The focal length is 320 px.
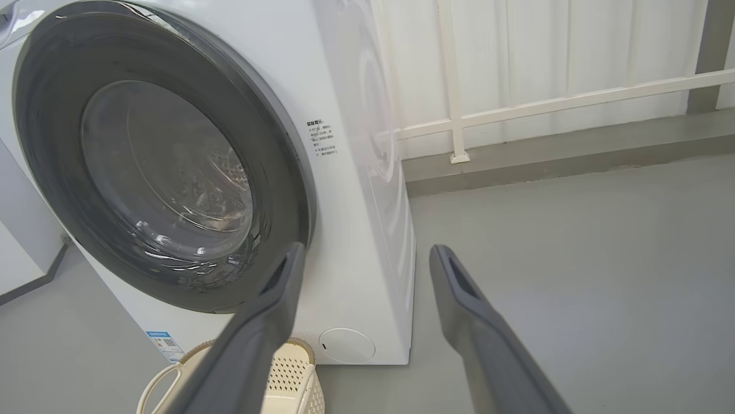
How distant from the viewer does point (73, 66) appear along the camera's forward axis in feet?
1.22

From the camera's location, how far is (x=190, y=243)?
0.53m

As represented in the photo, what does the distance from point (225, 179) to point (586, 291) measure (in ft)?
2.36

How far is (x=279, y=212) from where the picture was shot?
0.41 meters

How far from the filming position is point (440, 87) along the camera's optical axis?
1.09 meters

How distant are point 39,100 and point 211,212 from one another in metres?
0.28

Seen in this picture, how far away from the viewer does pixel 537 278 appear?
71.0cm

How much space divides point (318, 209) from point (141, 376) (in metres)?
0.67

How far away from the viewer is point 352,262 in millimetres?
470

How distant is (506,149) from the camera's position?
47.83 inches

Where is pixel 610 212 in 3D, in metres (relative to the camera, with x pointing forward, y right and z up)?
(0.850, 0.649, -0.016)

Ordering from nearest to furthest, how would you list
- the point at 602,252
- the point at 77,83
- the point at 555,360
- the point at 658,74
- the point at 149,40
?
1. the point at 149,40
2. the point at 77,83
3. the point at 555,360
4. the point at 602,252
5. the point at 658,74

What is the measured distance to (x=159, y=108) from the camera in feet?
1.44

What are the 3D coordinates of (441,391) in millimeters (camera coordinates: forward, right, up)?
(536, 123, -309)

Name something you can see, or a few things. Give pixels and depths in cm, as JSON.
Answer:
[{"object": "white railing", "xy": [450, 66], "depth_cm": 101.9}, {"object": "low grey kerb", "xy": [590, 144], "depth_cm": 108.2}]

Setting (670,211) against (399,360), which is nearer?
(399,360)

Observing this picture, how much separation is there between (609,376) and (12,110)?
0.99 meters
